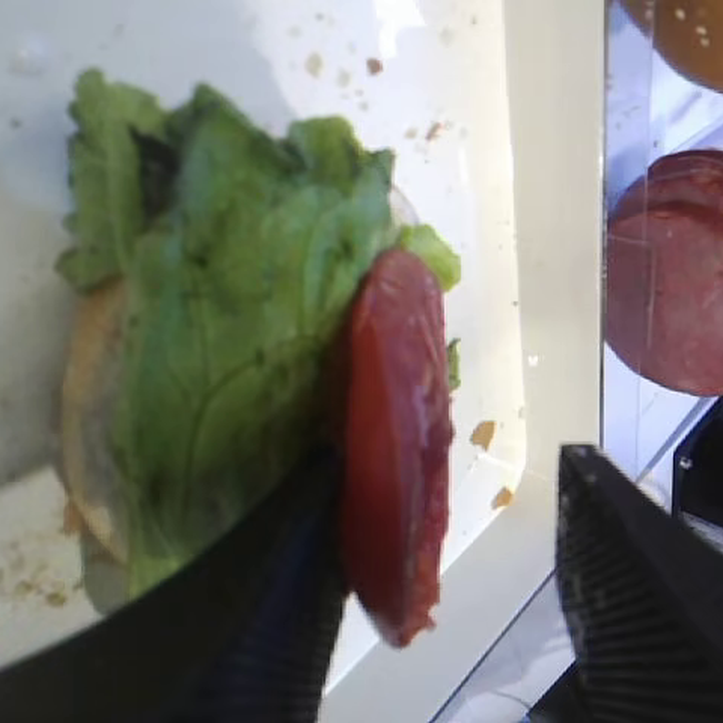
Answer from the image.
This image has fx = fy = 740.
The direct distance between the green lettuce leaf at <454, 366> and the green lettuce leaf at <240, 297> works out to 11.0 centimeters.
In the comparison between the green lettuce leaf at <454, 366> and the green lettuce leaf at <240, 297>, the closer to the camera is the green lettuce leaf at <240, 297>.
